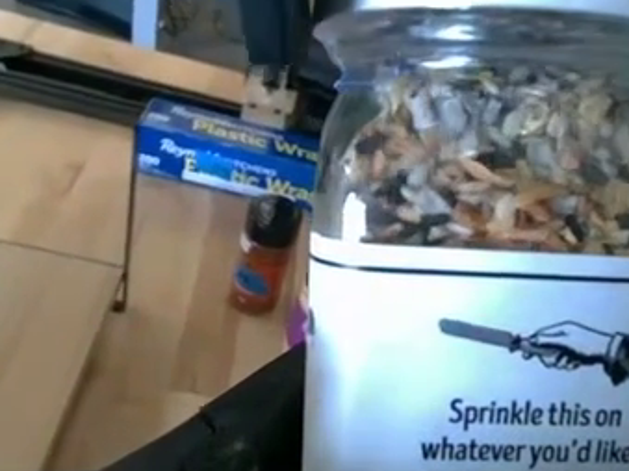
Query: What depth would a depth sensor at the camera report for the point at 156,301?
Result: 53.2 centimetres
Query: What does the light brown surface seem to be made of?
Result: Wood
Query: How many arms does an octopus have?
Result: An octopus has eight arms.
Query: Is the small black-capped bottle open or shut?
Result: It is shut, with its black cap on.
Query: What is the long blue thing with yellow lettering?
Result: A box of plastic wrap
